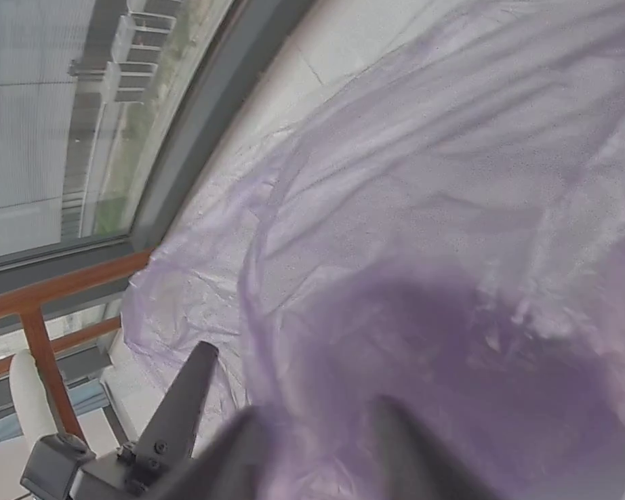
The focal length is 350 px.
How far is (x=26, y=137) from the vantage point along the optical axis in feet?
1.61

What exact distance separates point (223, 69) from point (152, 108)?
7.24 inches

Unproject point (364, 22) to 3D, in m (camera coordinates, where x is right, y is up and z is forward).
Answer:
(0.063, 0.284, 0.386)

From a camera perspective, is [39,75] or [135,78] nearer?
[39,75]

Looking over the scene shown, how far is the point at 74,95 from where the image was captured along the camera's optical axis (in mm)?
479

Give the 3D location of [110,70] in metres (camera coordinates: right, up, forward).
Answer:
(-0.325, 0.281, 0.474)

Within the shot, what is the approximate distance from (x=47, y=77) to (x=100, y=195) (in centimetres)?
37.3

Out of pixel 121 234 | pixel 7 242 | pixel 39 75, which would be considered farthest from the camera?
pixel 121 234

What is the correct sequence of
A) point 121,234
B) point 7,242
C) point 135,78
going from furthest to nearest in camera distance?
point 121,234, point 7,242, point 135,78

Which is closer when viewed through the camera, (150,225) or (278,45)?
(278,45)

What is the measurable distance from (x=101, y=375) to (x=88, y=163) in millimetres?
2071

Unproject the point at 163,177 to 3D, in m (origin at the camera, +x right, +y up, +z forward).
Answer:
(-0.331, 0.157, 0.734)

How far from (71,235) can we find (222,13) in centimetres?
69.3

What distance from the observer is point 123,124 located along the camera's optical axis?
600mm

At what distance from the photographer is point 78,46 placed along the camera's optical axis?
0.40 metres

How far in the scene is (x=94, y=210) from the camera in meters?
0.79

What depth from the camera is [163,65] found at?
0.52m

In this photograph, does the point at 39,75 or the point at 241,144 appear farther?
the point at 241,144

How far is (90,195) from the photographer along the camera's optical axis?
733 millimetres

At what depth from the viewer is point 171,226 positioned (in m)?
0.87

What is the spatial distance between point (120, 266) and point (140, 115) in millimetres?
320

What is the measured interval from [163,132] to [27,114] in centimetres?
26.8

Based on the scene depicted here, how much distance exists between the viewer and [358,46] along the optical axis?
401 mm
